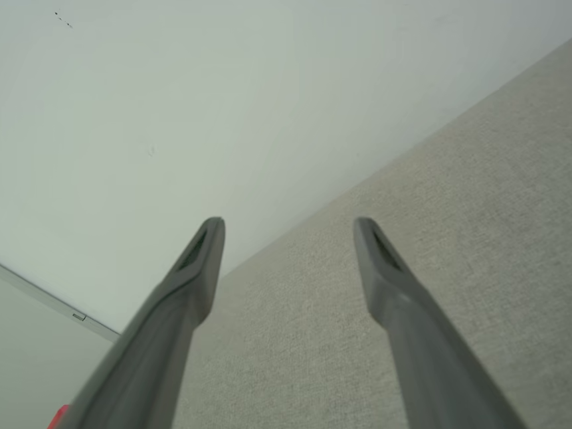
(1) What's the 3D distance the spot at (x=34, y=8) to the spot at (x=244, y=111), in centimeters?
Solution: 40.7
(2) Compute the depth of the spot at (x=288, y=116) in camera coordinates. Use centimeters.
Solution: 60.8
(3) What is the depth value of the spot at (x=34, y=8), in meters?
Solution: 0.537
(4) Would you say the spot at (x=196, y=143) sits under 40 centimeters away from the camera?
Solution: no
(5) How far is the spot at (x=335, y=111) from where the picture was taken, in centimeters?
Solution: 59.3
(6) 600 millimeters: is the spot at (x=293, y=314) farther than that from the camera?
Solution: no
